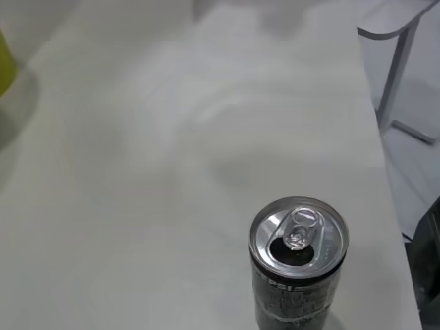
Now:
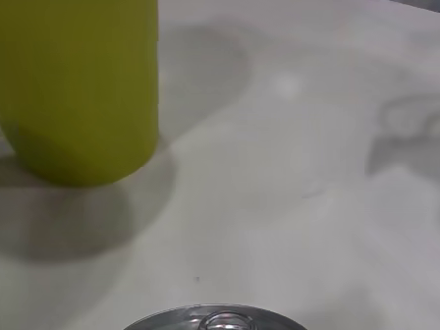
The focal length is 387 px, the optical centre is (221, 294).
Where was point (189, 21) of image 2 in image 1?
out of view
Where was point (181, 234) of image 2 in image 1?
[55, 117]
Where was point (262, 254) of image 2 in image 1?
[124, 105]
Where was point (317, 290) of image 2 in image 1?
[174, 110]
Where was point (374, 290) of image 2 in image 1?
[219, 92]
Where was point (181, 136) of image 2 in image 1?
[33, 54]
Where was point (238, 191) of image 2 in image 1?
[92, 72]
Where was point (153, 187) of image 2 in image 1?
[22, 96]
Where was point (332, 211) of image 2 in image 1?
[172, 56]
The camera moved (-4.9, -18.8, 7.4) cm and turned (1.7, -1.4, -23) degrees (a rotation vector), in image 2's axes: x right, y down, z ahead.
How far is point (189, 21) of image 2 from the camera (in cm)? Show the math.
Same point in image 1: out of view, so can't triangulate
Estimated depth ≈ 57.4 cm
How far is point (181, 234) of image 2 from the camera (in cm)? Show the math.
Same point in image 1: (55, 117)
Lens distortion: small
Without the rotation = (55, 117) rotated by (-1.7, 1.4, 23) degrees = (146, 84)
Shift in y = 84 − 234 = -150 px
Pixels from centre = 84 − 294 = -210 px
Depth = (focal length × move down − pixels from centre × move ahead) / shift = (387 × (-18.8) − (-210) × 7.4) / (-150) = (-7275.6 − (-1554)) / (-150) = -5721.6 / (-150) = 38.1 cm
